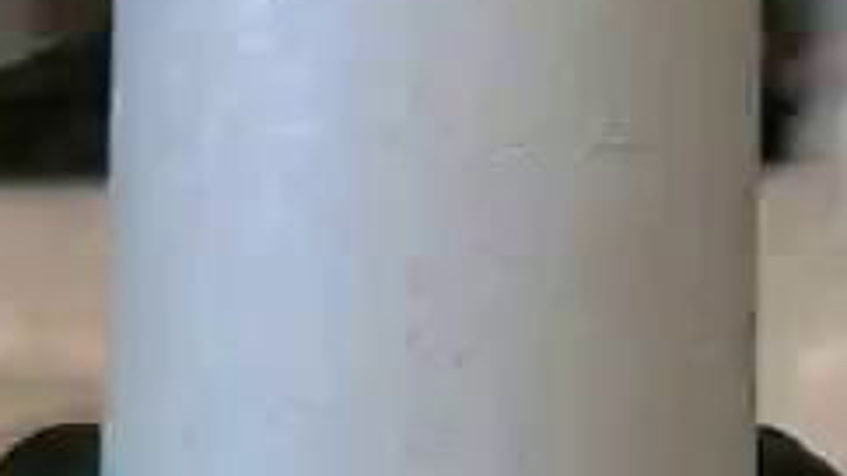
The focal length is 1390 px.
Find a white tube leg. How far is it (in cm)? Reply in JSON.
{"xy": [428, 428], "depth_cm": 7.2}
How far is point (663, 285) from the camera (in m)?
0.074
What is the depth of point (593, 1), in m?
0.071
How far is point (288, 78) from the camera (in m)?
0.073
